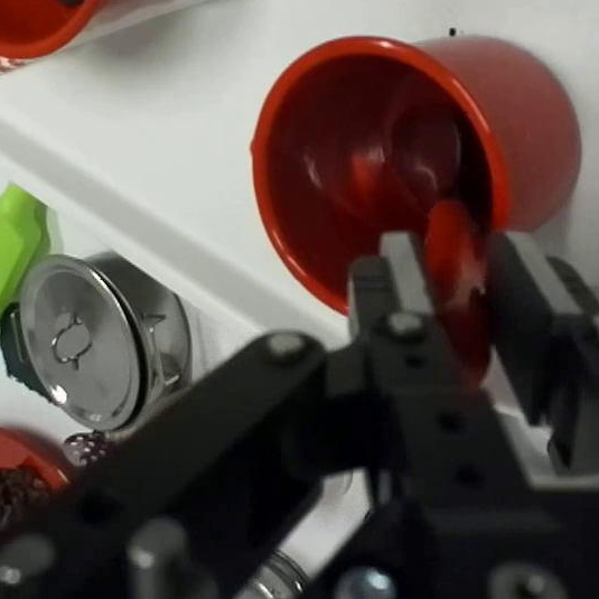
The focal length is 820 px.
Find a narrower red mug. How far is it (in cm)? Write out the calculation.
Location: (336, 102)
Edges: (260, 210), (556, 79)
Size in pixels = √((556 - 260)² + (210 - 79)²) = 324 px
Actual size ≈ 10.9 cm
Depth = focal length × actual size / size in pixels = 820 × 10.9 / 324 = 27.6 cm
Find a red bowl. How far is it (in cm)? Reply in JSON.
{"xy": [8, 16], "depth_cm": 40.0}
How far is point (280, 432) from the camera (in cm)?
11.1
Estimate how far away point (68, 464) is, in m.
0.524
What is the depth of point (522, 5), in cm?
28.7
